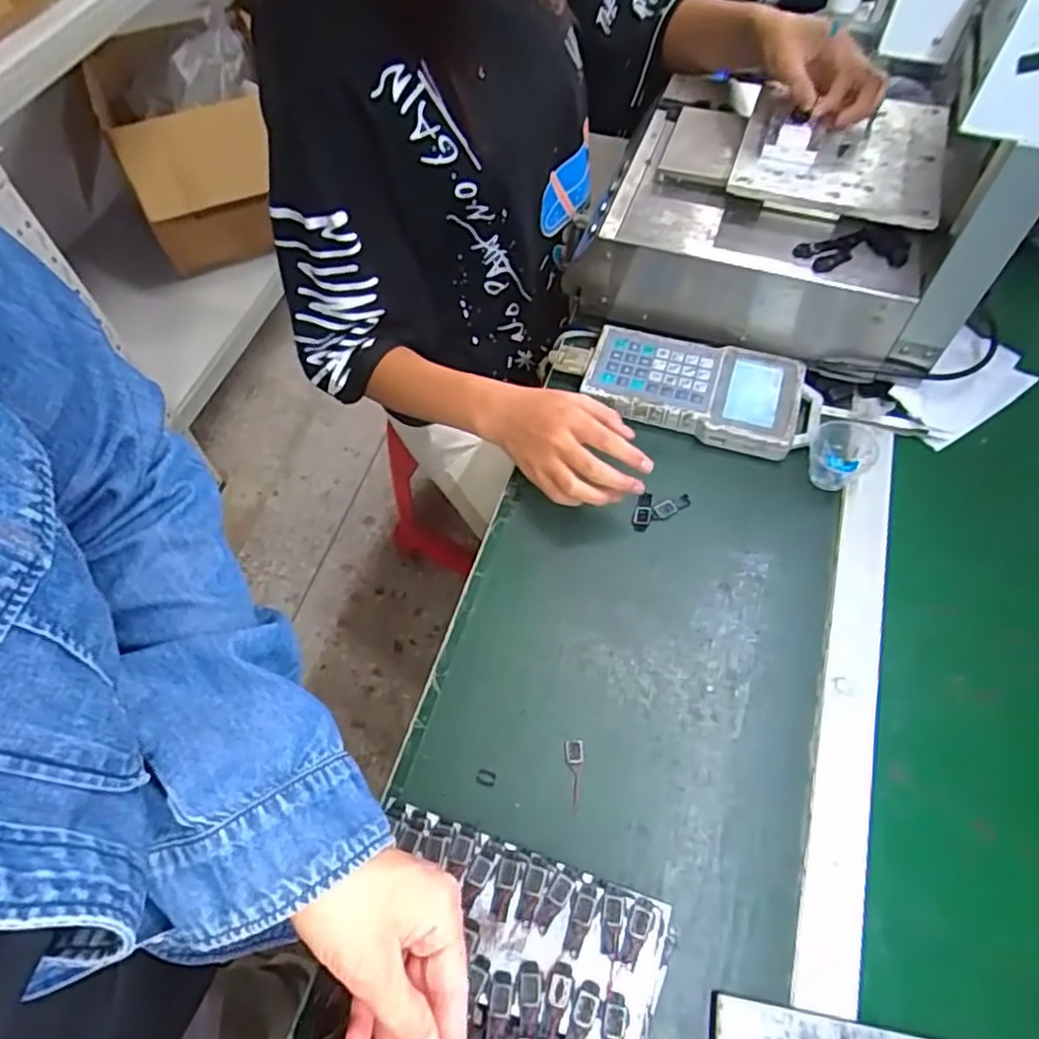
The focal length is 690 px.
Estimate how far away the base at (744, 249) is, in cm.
71.1
